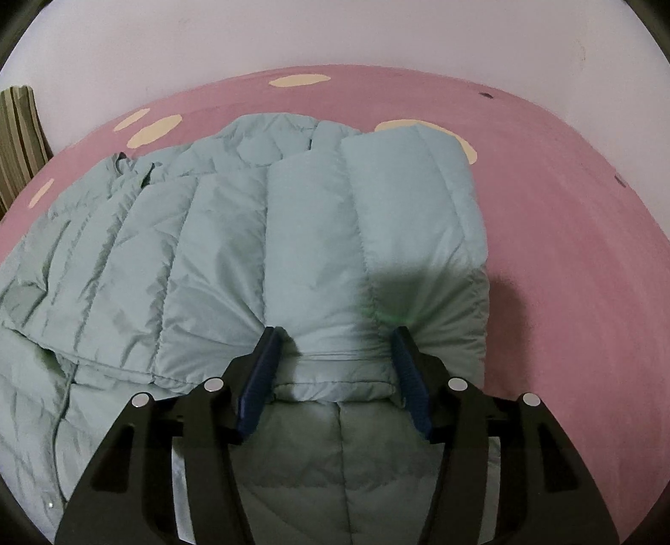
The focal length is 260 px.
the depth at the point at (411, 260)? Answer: 11.6 centimetres
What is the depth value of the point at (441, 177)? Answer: 12.9 centimetres
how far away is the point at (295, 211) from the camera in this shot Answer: 14.1 centimetres
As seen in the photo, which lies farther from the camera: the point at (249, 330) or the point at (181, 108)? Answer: the point at (181, 108)
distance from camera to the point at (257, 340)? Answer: 11.1 centimetres
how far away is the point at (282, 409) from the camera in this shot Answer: 9.5 centimetres
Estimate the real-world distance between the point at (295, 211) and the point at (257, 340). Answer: 7.1 centimetres
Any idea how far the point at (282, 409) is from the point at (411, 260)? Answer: 8.5 centimetres
